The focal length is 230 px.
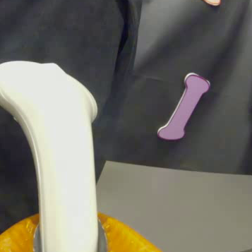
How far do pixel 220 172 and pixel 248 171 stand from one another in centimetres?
14.2

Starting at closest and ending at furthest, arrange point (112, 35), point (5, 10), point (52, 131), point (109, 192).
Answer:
point (52, 131), point (5, 10), point (112, 35), point (109, 192)

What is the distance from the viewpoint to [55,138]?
11.9cm

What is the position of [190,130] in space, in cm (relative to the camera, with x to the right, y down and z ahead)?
(27.1, 2.2, 93.3)

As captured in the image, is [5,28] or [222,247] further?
[222,247]

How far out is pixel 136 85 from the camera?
750mm

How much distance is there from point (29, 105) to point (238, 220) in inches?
16.42

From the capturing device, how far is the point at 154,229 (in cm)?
29.0

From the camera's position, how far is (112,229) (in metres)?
0.12

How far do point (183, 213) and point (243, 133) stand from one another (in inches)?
28.88

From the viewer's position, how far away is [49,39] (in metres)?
0.22

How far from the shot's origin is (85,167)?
0.394 ft

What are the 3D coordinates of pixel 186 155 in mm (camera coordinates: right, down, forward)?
(259, 140, 956)

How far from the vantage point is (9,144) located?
21.8 centimetres

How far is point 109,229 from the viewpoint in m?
0.12

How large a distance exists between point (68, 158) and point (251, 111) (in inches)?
39.16

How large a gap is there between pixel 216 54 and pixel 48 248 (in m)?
0.94

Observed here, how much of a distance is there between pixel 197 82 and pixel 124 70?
63.7 cm

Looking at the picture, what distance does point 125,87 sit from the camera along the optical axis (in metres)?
0.31

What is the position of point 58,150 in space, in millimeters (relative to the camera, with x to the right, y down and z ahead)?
(-35, 15, 117)

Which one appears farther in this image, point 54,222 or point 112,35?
point 112,35

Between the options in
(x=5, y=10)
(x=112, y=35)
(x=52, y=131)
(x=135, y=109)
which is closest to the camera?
(x=52, y=131)

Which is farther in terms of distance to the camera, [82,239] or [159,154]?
[159,154]
